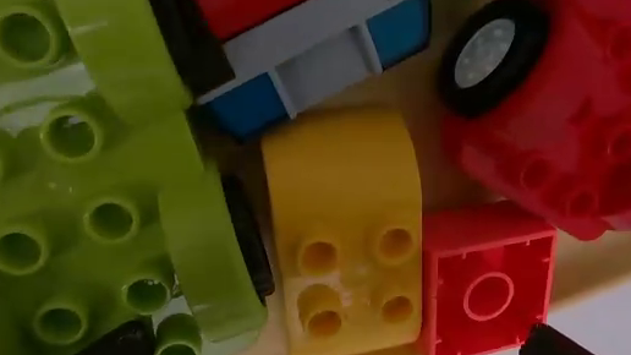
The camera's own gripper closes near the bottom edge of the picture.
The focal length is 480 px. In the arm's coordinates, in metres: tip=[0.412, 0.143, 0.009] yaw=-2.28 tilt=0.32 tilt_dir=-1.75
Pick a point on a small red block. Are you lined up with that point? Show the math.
Small red block: pixel (488, 287)
Where the gripper would land: (322, 320)
Error right in the picture ~ 0.042 m
Error up in the picture ~ 0.000 m
Picture right, in the arm's axes = (cos(yaw), sin(yaw)) = (cos(-2.28), sin(-2.28)) = (-0.651, -0.759)
Picture up, in the arm's axes = (-sin(yaw), cos(yaw)) = (0.759, -0.651)
Move = error right * picture right + error up * picture up = 0.042 * (-0.651, -0.759) + 0.000 * (0.759, -0.651) = (-0.027, -0.032) m
Target = tip + move = (0.412, 0.143) + (-0.027, -0.032) = (0.385, 0.111) m
Length of the move = sqrt((-0.027)**2 + (-0.032)**2) = 0.042 m
Lined up (within 0.02 m)? 0.042 >= 0.02, so no
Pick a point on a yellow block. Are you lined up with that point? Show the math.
Yellow block: pixel (344, 234)
Where the gripper would land: (322, 320)
Error right in the picture ~ 0.005 m
Error up in the picture ~ 0.019 m
Picture right, in the arm's axes = (cos(yaw), sin(yaw)) = (cos(-2.28), sin(-2.28)) = (-0.651, -0.759)
Picture up, in the arm's axes = (-sin(yaw), cos(yaw)) = (0.759, -0.651)
Move = error right * picture right + error up * picture up = 0.005 * (-0.651, -0.759) + 0.019 * (0.759, -0.651) = (0.011, -0.016) m
Target = tip + move = (0.412, 0.143) + (0.011, -0.016) = (0.423, 0.127) m
Length of the move = sqrt(0.011**2 + (-0.016)**2) = 0.019 m
Lined up (within 0.02 m)? 0.019 < 0.02, so yes
